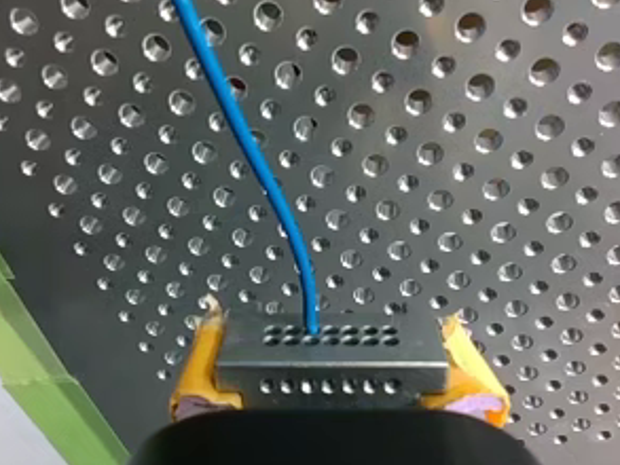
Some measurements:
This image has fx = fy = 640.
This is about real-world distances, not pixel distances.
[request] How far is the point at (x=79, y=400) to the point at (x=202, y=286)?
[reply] 11.5 centimeters
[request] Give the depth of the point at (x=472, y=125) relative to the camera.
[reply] 21.9 centimeters
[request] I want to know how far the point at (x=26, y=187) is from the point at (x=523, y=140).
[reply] 19.0 centimeters
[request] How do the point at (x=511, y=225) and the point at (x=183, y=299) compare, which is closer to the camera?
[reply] the point at (x=511, y=225)
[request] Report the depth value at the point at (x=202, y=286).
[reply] 27.8 centimeters
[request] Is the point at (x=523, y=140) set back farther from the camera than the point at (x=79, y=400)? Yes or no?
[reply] no
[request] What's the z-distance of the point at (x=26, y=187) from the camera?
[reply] 25.7 centimeters
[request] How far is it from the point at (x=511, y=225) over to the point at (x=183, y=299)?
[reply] 14.3 centimeters
